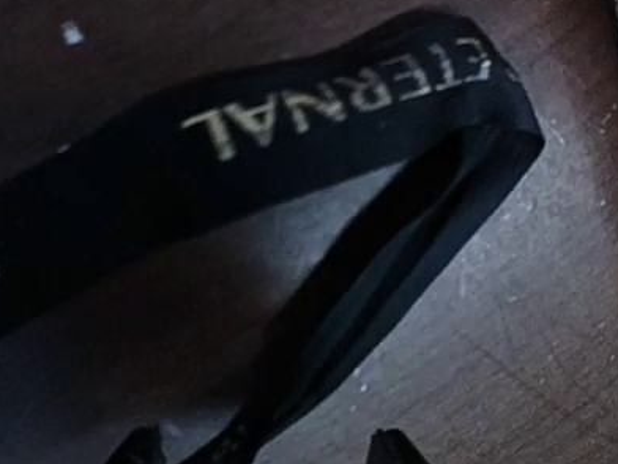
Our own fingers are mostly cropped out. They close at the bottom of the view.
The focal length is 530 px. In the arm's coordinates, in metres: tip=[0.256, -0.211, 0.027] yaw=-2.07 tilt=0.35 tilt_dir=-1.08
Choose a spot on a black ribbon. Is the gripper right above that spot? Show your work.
Black ribbon: at (416, 93)
Where the gripper would land: (250, 408)
Gap right in the picture ≈ 0.028 m
Gap up in the picture ≈ 0.069 m
Picture right, in the arm's axes = (cos(yaw), sin(yaw)) = (cos(-2.07), sin(-2.07)) = (-0.479, -0.878)
Picture up, in the arm's axes = (-sin(yaw), cos(yaw)) = (0.878, -0.479)
Move = gap right × picture right + gap up × picture up = 0.028 × (-0.479, -0.878) + 0.069 × (0.878, -0.479) = (0.047, -0.058) m
Target = tip + move = (0.256, -0.211) + (0.047, -0.058) = (0.303, -0.269) m
Distance to move = √(0.047² + (-0.058)²) = 0.075 m
Lined up (within 0.02 m)? 0.075 ≥ 0.02, so no
